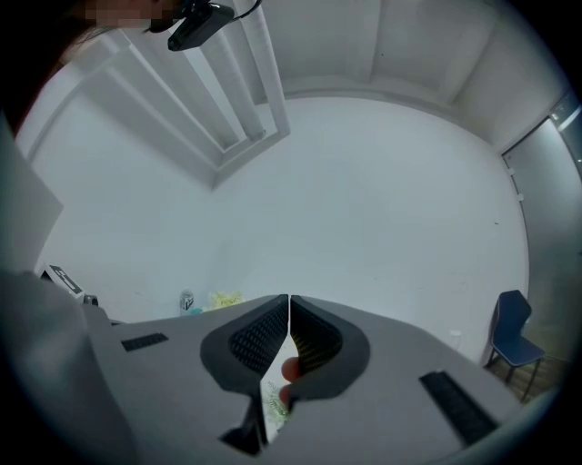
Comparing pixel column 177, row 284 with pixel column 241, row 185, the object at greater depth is pixel column 241, row 185.
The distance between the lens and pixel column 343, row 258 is 25.4 inches.
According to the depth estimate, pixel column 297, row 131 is 33.9 inches from the camera.
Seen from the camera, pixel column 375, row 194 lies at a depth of 26.9 inches.
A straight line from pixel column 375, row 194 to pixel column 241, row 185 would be 31.6 inches long.
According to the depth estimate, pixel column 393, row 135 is 29.4 inches from the camera.
